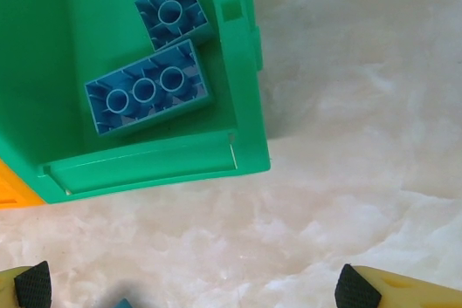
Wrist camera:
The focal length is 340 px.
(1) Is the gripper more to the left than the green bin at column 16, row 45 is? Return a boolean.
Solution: false
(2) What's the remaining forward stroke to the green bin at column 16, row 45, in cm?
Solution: 10.6 cm
